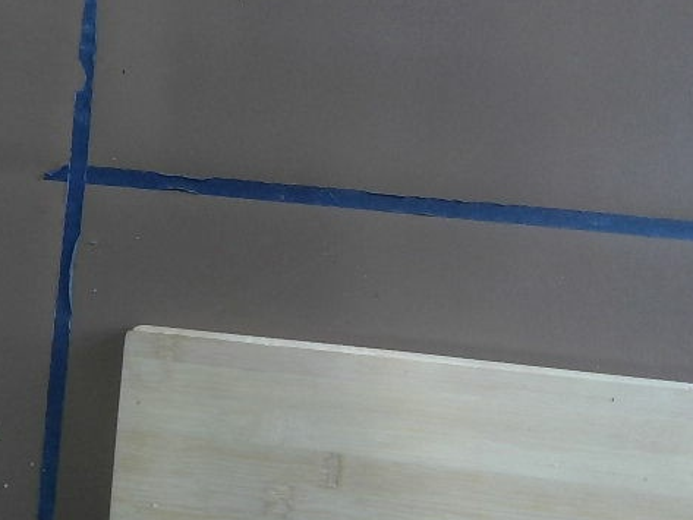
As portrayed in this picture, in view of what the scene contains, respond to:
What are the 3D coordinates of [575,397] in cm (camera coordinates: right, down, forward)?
(11.7, 7.0, 35.4)

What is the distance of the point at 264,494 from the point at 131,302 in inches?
4.99

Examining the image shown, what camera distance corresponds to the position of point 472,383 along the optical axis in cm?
35.5

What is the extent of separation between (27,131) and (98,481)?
0.659ft

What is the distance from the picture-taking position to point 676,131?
1.188 ft

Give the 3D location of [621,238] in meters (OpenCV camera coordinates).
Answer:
(0.145, -0.012, 0.365)

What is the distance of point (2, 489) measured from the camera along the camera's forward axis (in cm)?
37.7

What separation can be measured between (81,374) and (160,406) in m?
0.055

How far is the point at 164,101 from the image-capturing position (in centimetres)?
36.6

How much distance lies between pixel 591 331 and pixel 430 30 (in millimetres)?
182

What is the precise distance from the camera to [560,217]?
365 millimetres

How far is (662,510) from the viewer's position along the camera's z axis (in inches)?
13.96

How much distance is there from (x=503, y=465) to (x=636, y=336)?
98 mm

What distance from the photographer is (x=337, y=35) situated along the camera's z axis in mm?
363

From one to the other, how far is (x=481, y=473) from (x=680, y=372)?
0.119 m

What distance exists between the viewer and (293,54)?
36.4 centimetres

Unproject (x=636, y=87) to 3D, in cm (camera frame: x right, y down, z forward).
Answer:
(15.1, -9.1, 36.1)

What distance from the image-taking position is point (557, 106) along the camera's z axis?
36.3 centimetres
